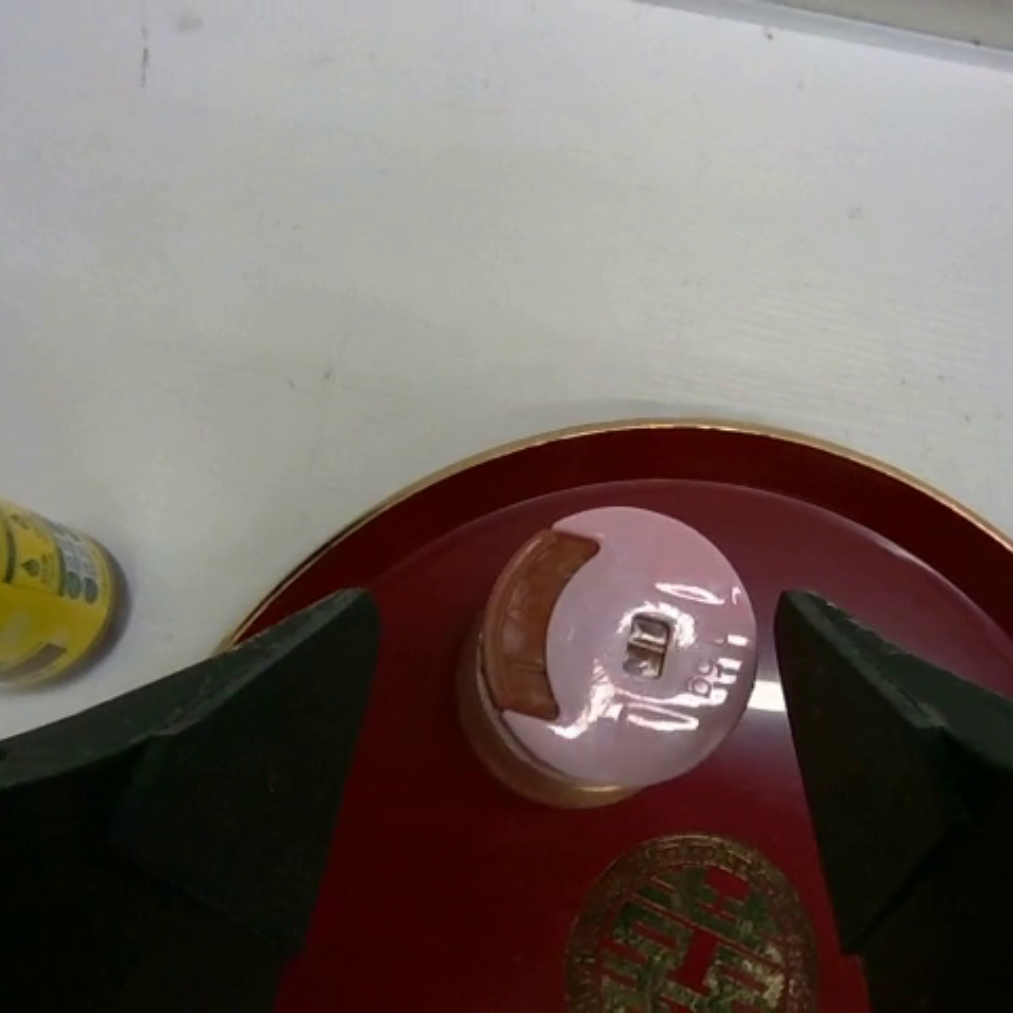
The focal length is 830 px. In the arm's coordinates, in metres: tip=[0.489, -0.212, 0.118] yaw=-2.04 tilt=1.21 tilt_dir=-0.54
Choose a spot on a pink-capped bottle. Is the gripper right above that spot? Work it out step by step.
Pink-capped bottle: pixel (606, 674)
Spot straight below the gripper: (572, 609)
Gap right in the picture ~ 0.004 m
Gap up in the picture ~ -0.012 m
Picture right, in the arm's axes = (cos(yaw), sin(yaw)) = (cos(-2.04), sin(-2.04)) = (-0.452, -0.892)
Picture up, in the arm's axes = (-sin(yaw), cos(yaw)) = (0.892, -0.452)
Move = gap right * picture right + gap up * picture up = 0.004 * (-0.452, -0.892) + (-0.012) * (0.892, -0.452) = (-0.013, 0.002) m
New position = tip + move = (0.489, -0.212) + (-0.013, 0.002) = (0.476, -0.210) m
Distance to move = sqrt((-0.013)**2 + 0.002**2) = 0.013 m
Lined up (within 0.02 m)? 0.013 < 0.02, so yes
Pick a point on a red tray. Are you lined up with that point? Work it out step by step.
Red tray: pixel (467, 897)
Spot straight below the gripper: (572, 609)
Gap right in the picture ~ -0.015 m
Gap up in the picture ~ -0.058 m
Picture right, in the arm's axes = (cos(yaw), sin(yaw)) = (cos(-2.04), sin(-2.04)) = (-0.452, -0.892)
Picture up, in the arm's axes = (-sin(yaw), cos(yaw)) = (0.892, -0.452)
Move = gap right * picture right + gap up * picture up = -0.015 * (-0.452, -0.892) + (-0.058) * (0.892, -0.452) = (-0.045, 0.040) m
New position = tip + move = (0.489, -0.212) + (-0.045, 0.040) = (0.444, -0.172) m
Distance to move = sqrt((-0.045)**2 + 0.040**2) = 0.060 m
Lined up (within 0.02 m)? 0.060 >= 0.02, so no
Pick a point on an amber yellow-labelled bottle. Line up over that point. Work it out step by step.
Amber yellow-labelled bottle: pixel (30, 589)
Spot straight below the gripper: (572, 609)
Gap right in the picture ~ -0.116 m
Gap up in the picture ~ 0.012 m
Picture right, in the arm's axes = (cos(yaw), sin(yaw)) = (cos(-2.04), sin(-2.04)) = (-0.452, -0.892)
Picture up, in the arm's axes = (-sin(yaw), cos(yaw)) = (0.892, -0.452)
Move = gap right * picture right + gap up * picture up = -0.116 * (-0.452, -0.892) + 0.012 * (0.892, -0.452) = (0.063, 0.098) m
New position = tip + move = (0.489, -0.212) + (0.063, 0.098) = (0.552, -0.114) m
Distance to move = sqrt(0.063**2 + 0.098**2) = 0.117 m
Already lined up (within 0.02 m)? 0.117 >= 0.02, so no
